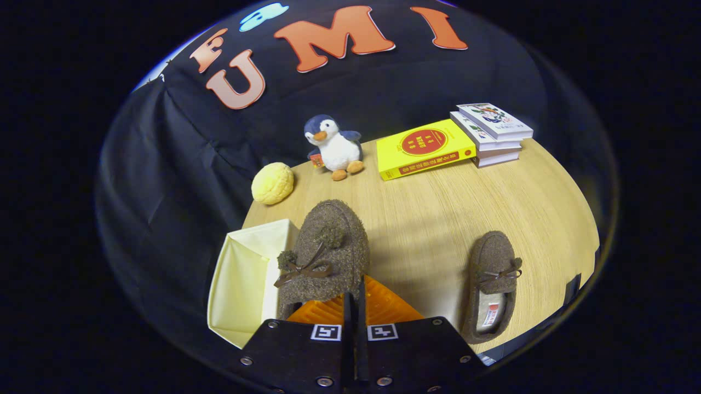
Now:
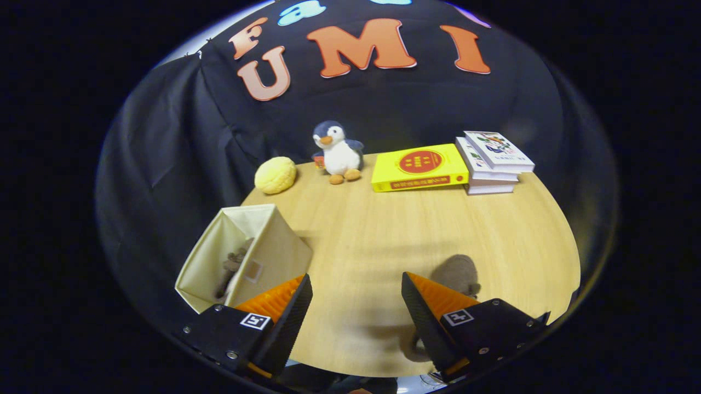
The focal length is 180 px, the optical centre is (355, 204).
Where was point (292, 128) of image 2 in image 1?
[277, 131]
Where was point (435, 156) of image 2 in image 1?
[437, 133]
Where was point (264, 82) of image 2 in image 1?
[237, 90]
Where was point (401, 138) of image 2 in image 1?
[393, 122]
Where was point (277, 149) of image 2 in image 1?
[266, 155]
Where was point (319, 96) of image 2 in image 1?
[298, 93]
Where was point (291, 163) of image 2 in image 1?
[286, 168]
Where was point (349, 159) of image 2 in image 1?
[349, 151]
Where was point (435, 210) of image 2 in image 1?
[451, 190]
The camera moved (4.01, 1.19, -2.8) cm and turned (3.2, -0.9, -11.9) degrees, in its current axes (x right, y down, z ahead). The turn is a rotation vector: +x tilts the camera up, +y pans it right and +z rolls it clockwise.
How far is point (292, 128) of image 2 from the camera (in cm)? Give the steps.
In image 1: (277, 131)
Lens distortion: too large to triangulate
Depth by eye ≈ 76.4 cm
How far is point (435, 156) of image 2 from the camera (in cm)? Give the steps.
In image 1: (437, 133)
Lens distortion: too large to triangulate
Depth by eye ≈ 46.7 cm
